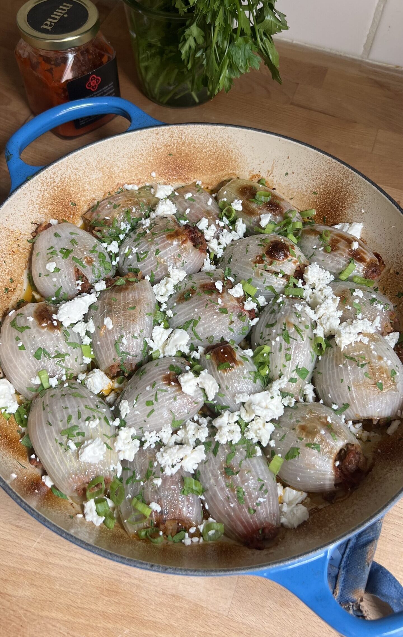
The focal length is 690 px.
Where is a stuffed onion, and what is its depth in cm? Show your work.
Pixel: (73, 437)
Opposite edges: (58, 386), (83, 495)
Size in pixels = sqrt((83 - 58)^2 + (495 - 386)^2) = 112 px
True size: about 7.0 cm
Distance = focal length * true size / size in pixels = 690 * 7.0 / 112 = 43.1 cm
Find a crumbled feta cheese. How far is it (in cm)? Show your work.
Pixel: (355, 331)
Opposite edges: (335, 339), (379, 321)
Size in pixels = sqrt((379 - 335)^2 + (339 - 321)^2) = 48 px
True size: about 3.3 cm
Distance = focal length * true size / size in pixels = 690 * 3.3 / 48 = 47.4 cm
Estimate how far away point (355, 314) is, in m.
0.479
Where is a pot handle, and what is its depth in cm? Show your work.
Pixel: (64, 118)
Opposite edges: (4, 153), (130, 102)
Size in pixels = sqrt((130 - 4)^2 + (153 - 102)^2) = 136 px
True size: about 10.4 cm
Distance = focal length * true size / size in pixels = 690 * 10.4 / 136 = 52.8 cm
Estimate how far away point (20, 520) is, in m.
0.449
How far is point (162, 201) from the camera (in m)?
0.534
